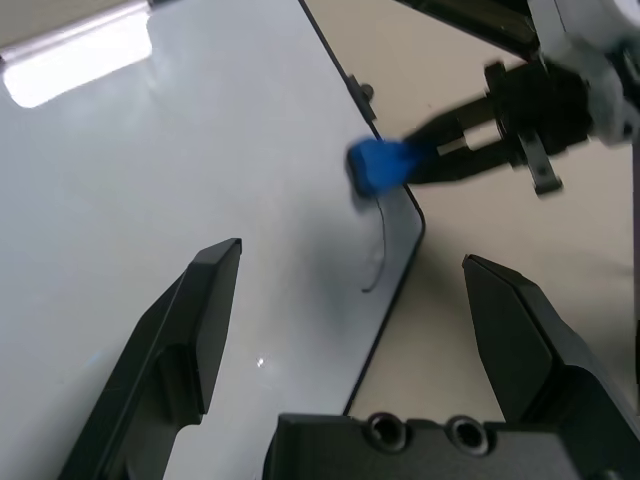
From where this photo was taken, how far away is the surface at x=139, y=389 in mm?
Answer: 68 millimeters.
What is the depth value of the surface at x=519, y=69 in mm?
Answer: 218 millimeters.
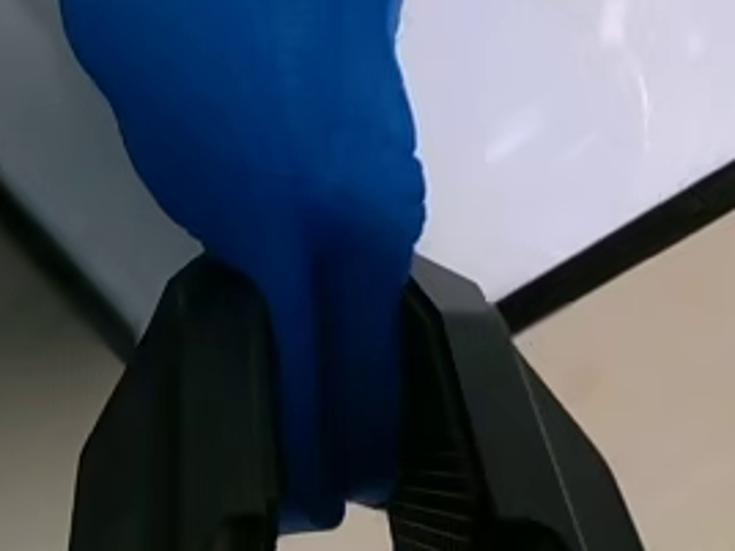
From where this photo was taken, how far away is the surface at x=311, y=121 in mm?
Answer: 109 millimeters.
What is the depth value of the surface at x=223, y=179 in mm?
Answer: 108 millimeters.
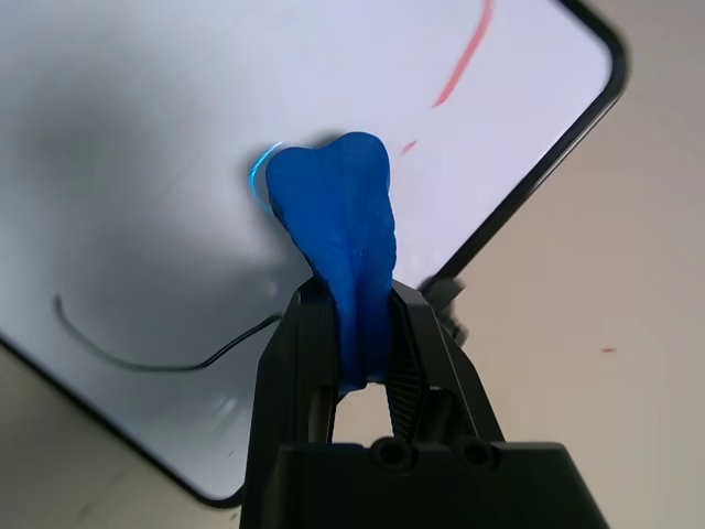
From where this photo was taken, how far away is the surface at x=376, y=246 in mm?
Answer: 121 millimeters.
What is the depth value of the eraser at x=337, y=225 in mm?
Answer: 120 millimeters.
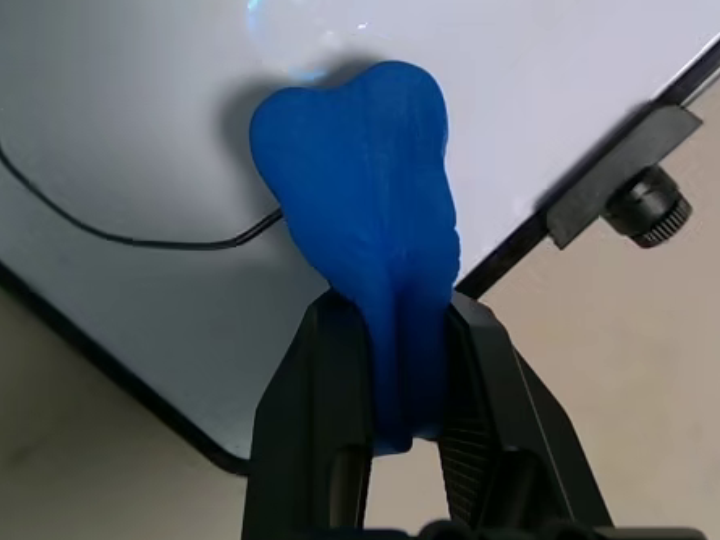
From where this photo was taken, how far away is the surface at x=487, y=505 in mm?
Answer: 89 millimeters.
What is the depth value of the eraser at x=368, y=209 in mm?
Answer: 111 millimeters.
